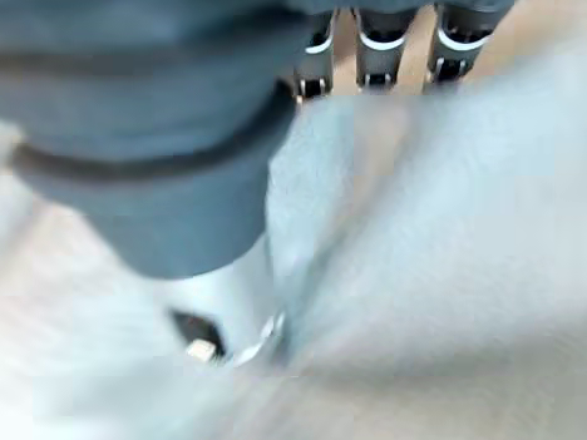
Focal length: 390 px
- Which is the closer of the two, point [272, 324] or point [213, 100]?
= point [213, 100]
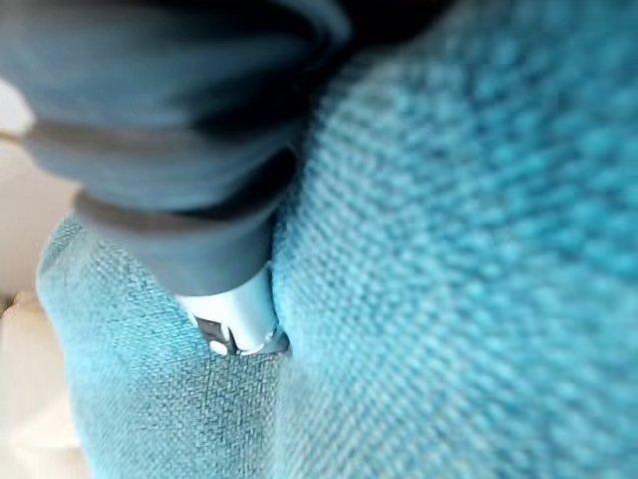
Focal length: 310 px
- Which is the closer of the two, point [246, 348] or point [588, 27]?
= point [588, 27]
